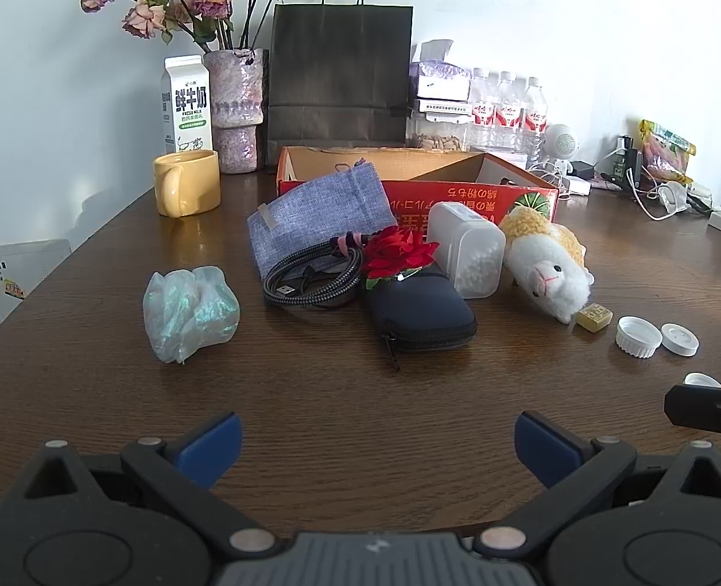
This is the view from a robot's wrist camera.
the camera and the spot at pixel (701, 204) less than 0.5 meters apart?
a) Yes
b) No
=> b) No
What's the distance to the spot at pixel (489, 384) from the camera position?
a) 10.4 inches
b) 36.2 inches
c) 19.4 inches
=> a) 10.4 inches
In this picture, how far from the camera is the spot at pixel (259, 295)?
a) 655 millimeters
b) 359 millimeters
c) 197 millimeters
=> b) 359 millimeters
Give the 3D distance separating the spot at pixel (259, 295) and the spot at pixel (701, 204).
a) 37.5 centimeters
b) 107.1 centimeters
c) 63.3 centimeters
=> b) 107.1 centimeters
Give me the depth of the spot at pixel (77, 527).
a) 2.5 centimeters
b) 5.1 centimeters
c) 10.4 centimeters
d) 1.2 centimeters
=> b) 5.1 centimeters
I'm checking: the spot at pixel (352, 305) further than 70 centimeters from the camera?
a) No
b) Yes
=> a) No
